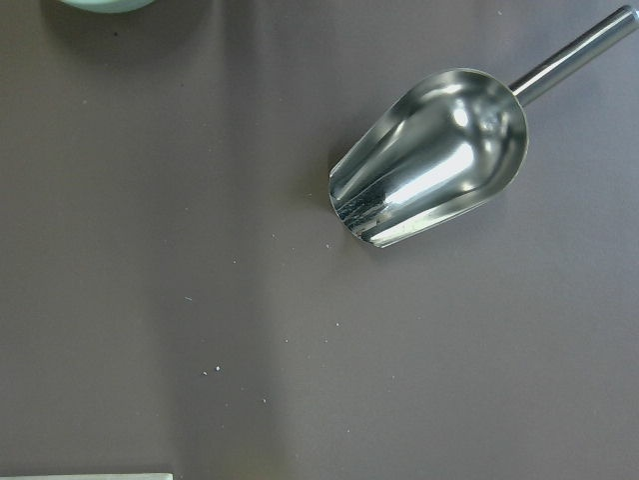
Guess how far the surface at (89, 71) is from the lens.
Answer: 14.2 inches
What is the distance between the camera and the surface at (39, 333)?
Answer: 14.5 inches
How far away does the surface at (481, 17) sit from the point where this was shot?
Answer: 14.1 inches
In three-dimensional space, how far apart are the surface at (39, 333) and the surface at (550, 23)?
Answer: 18.5 inches
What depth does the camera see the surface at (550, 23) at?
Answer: 14.0 inches
